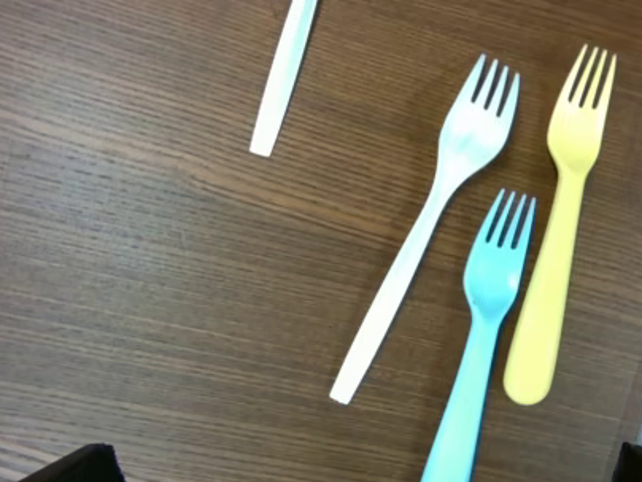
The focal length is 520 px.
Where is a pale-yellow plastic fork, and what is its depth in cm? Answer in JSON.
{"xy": [580, 110], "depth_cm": 23.3}
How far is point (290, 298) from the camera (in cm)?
22.2
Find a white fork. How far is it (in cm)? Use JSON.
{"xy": [479, 121], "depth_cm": 22.0}
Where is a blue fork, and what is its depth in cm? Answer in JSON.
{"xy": [496, 263], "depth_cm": 22.8}
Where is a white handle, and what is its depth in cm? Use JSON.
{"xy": [393, 288], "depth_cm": 22.6}
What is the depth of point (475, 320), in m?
0.23
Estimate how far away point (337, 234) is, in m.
0.23
